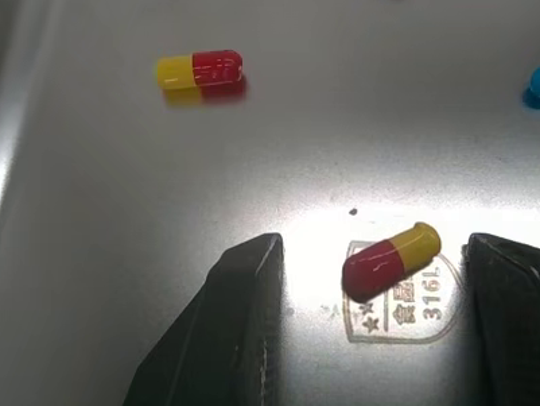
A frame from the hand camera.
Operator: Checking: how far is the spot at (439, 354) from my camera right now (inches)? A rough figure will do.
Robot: 4 inches
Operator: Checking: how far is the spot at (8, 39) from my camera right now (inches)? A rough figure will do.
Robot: 5 inches
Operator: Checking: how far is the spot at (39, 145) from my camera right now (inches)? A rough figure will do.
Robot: 5 inches
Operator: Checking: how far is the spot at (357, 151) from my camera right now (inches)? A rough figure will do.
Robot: 4 inches
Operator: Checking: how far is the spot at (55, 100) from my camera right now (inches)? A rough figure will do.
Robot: 5 inches
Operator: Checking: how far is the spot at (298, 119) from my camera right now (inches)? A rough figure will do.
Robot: 5 inches
